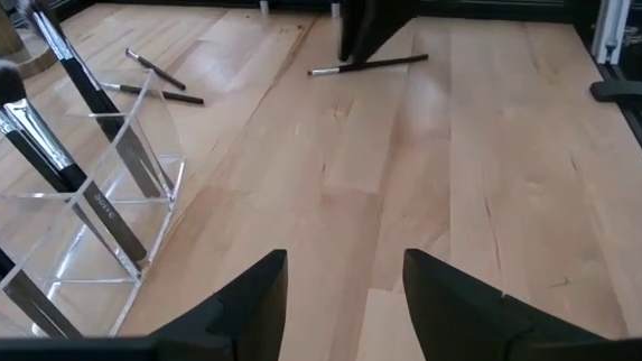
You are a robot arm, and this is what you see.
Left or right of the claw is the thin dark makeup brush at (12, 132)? left
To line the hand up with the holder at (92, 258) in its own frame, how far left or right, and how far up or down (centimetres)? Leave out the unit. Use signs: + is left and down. 16.0, 6.0
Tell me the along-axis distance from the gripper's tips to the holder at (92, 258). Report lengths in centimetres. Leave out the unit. 11.7
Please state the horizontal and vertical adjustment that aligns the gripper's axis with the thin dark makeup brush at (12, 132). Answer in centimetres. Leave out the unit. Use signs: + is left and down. 18.2, -2.4
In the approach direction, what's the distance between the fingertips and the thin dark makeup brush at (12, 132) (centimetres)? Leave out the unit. 10.8
